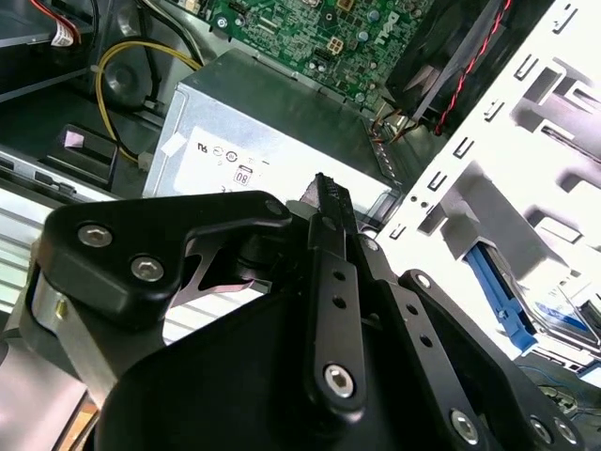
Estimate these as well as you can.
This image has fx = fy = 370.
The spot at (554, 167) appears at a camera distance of 366mm.
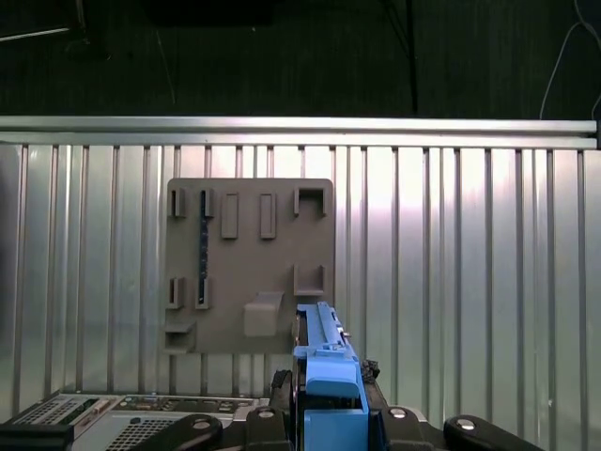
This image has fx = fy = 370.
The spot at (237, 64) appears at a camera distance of 1272mm.
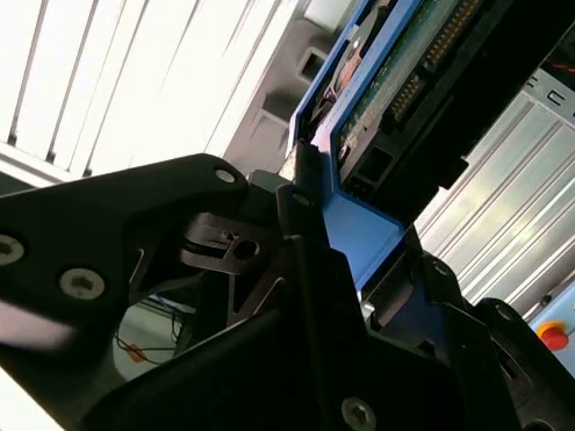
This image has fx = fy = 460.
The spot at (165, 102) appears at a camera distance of 463mm.
